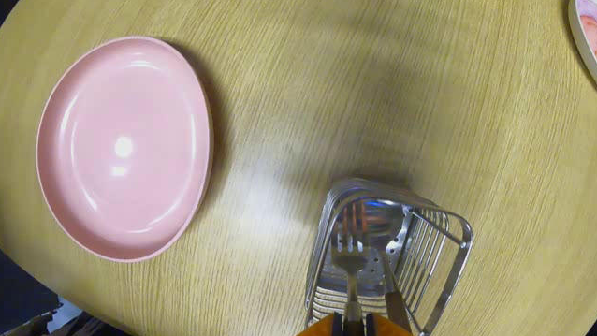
**What's the distance from my viewpoint to point (318, 109) (m)? Round it. Answer in JSON.**
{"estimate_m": 0.23}

**depth from camera for point (566, 41)
[m] Round it. Answer in JSON.**
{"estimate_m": 0.20}

**Please report the distance between the lens and the pink plate at pixel (123, 146). [m] Round it. Answer in JSON.**
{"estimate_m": 0.24}

**How far does the camera sit from point (96, 139) (m)? Round it. Answer in JSON.**
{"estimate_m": 0.24}

